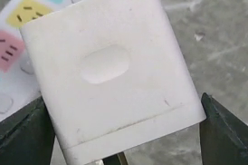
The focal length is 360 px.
The distance from the camera to the white square plug adapter at (x=109, y=71) comes out to 0.13m.
Edge to edge, the white square plug adapter at (x=109, y=71) spans 0.05m.
